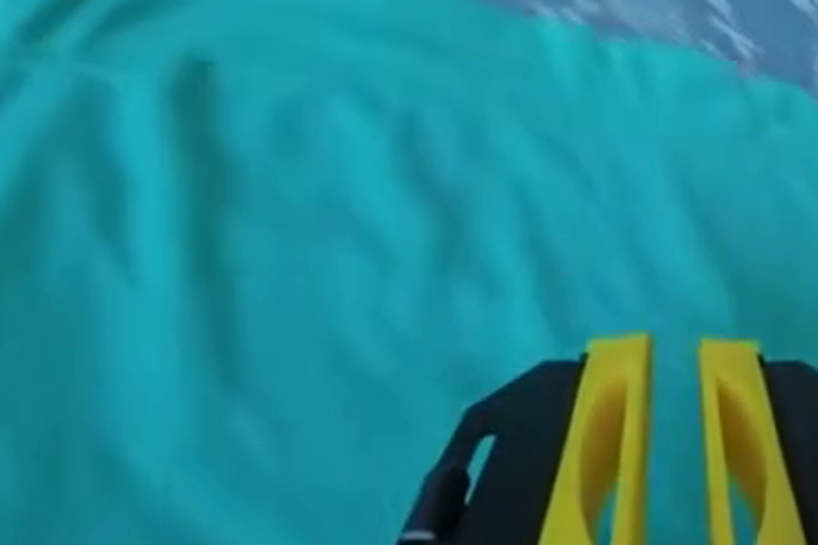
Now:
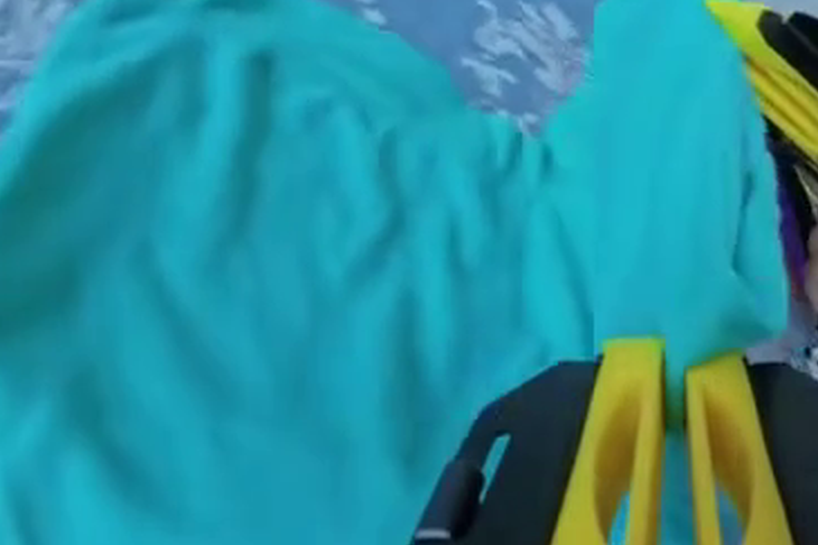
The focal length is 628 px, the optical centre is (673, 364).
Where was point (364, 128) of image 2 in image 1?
[369, 115]
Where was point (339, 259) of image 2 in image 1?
[393, 327]
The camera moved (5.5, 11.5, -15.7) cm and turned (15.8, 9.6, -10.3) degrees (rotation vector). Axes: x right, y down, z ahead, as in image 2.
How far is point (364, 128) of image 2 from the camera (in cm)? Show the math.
In image 1: (369, 115)
Lens distortion: too large to triangulate
Estimated depth ≈ 49.6 cm
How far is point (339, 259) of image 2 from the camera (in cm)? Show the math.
In image 1: (393, 327)
Lens distortion: too large to triangulate
Estimated depth ≈ 44.7 cm
